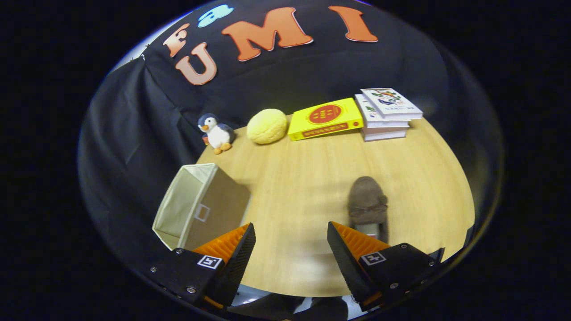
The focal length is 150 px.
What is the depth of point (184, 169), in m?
0.391
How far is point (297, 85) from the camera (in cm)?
59.1
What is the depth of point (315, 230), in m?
0.304
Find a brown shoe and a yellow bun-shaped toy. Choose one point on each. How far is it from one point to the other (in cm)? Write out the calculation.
Brown shoe: pixel (367, 206), depth ≈ 23.6 cm
Yellow bun-shaped toy: pixel (266, 127), depth ≈ 51.2 cm
Difference in the image plane ≈ 33.7 cm
Depth difference = 51.2 − 23.6 = 27.6 cm
Distance = √(difference in the image plane² + depth difference²) = √(33.7² + 27.6²) = 43.6 cm
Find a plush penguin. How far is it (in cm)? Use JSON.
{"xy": [219, 132], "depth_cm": 62.4}
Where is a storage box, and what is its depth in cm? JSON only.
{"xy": [203, 207], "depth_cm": 26.7}
